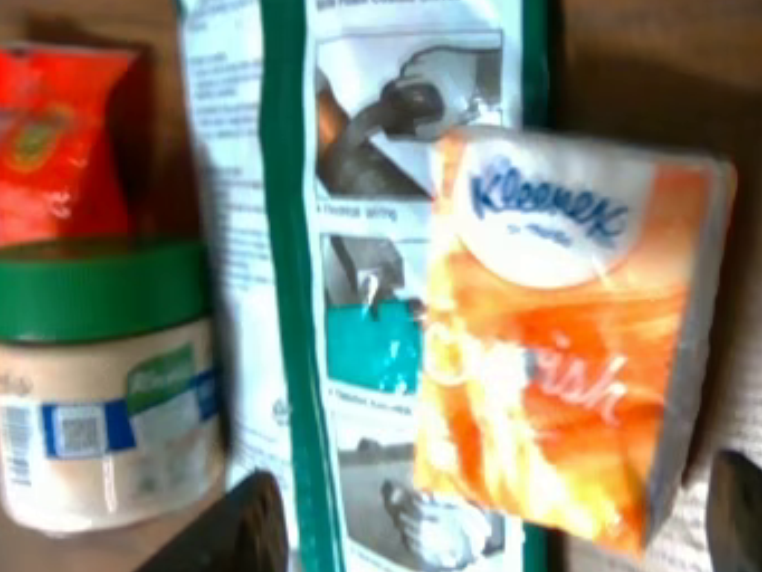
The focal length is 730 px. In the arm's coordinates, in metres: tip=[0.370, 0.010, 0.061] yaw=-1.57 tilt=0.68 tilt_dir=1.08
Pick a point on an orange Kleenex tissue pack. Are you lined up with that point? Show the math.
Orange Kleenex tissue pack: at (577, 224)
Going straight down, the gripper lands at: (615, 427)
Error right in the image ≈ -0.007 m
Error up in the image ≈ 0.036 m
Image right, in the arm's axes = (cos(yaw), sin(yaw)) = (cos(-1.57), sin(-1.57)) = (0.001, -1.000)
Image up, in the arm's axes = (-sin(yaw), cos(yaw)) = (1.000, 0.001)
Move = error right · image right + error up · image up = -0.007 · (0.001, -1.000) + 0.036 · (1.000, 0.001) = (0.036, 0.007) m
New position = tip + move = (0.370, 0.010) + (0.036, 0.007) = (0.406, 0.017) m
Distance to move = √(0.036² + 0.007²) = 0.037 m
Lined up (within 0.02 m)? 0.037 ≥ 0.02, so no
